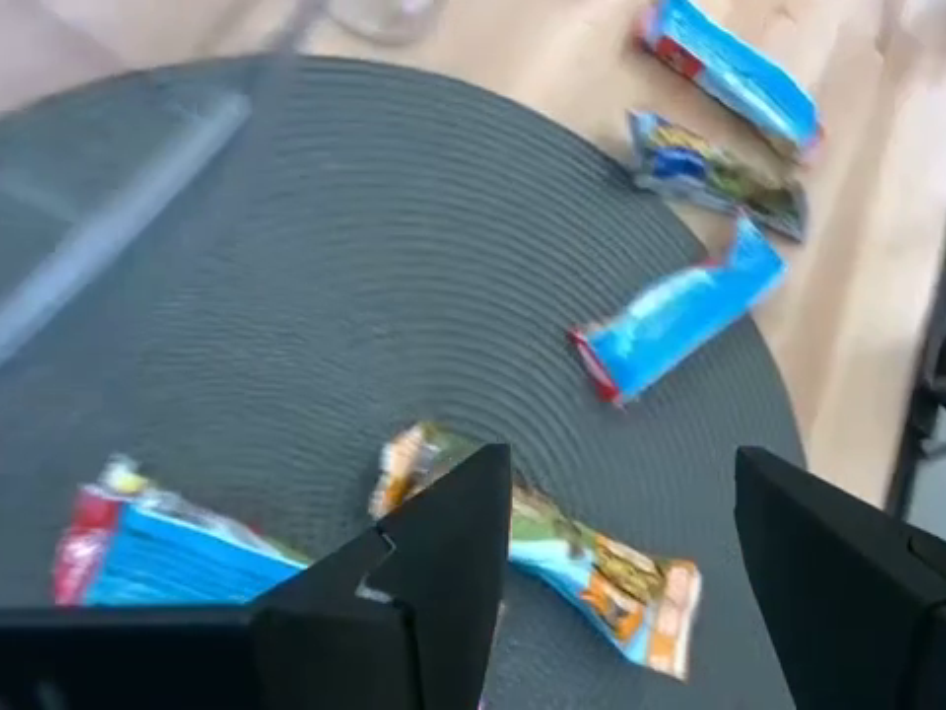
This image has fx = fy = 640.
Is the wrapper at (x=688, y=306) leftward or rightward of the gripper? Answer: right
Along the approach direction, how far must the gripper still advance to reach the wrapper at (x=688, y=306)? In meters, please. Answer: about 0.170 m
